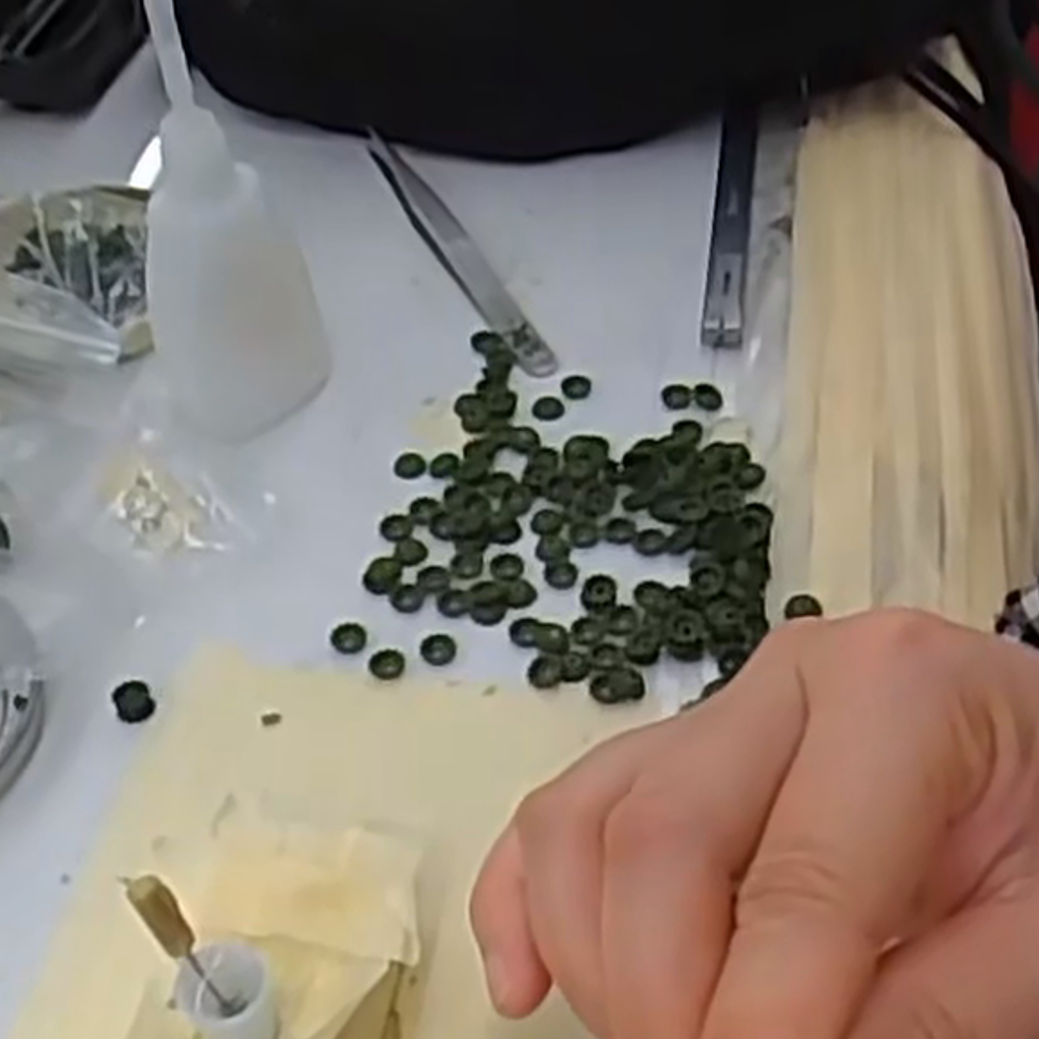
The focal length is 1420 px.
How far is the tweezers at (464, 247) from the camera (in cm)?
42.7
